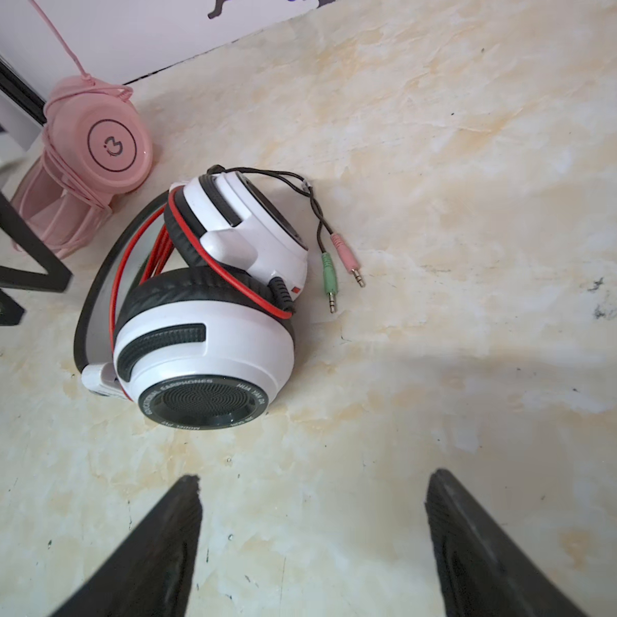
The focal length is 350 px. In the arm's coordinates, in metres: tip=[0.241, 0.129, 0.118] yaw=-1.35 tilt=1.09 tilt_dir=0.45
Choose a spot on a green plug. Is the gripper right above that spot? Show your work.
Green plug: pixel (328, 262)
Spot straight below the gripper: (392, 508)
Offset right in the picture ≈ -0.026 m
Offset up in the picture ≈ 0.148 m
Picture right, in the arm's axes = (cos(yaw), sin(yaw)) = (cos(-1.35), sin(-1.35)) = (0.219, -0.976)
Picture up, in the arm's axes = (-sin(yaw), cos(yaw)) = (0.976, 0.219)
Move = offset right · picture right + offset up · picture up = -0.026 · (0.219, -0.976) + 0.148 · (0.976, 0.219) = (0.139, 0.058) m
Target = tip + move = (0.241, 0.129) + (0.139, 0.058) = (0.380, 0.187) m
Length of the move = √(0.139² + 0.058²) = 0.151 m
Lined up (within 0.02 m)? 0.151 ≥ 0.02, so no
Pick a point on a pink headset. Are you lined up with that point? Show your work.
Pink headset: pixel (95, 161)
Spot straight below the gripper: (392, 508)
Offset right in the picture ≈ -0.268 m
Offset up in the picture ≈ 0.308 m
Picture right, in the arm's axes = (cos(yaw), sin(yaw)) = (cos(-1.35), sin(-1.35)) = (0.219, -0.976)
Picture up, in the arm's axes = (-sin(yaw), cos(yaw)) = (0.976, 0.219)
Move = offset right · picture right + offset up · picture up = -0.268 · (0.219, -0.976) + 0.308 · (0.976, 0.219) = (0.242, 0.329) m
Target = tip + move = (0.241, 0.129) + (0.242, 0.329) = (0.483, 0.458) m
Length of the move = √(0.242² + 0.329²) = 0.408 m
Lined up (within 0.02 m)? 0.408 ≥ 0.02, so no
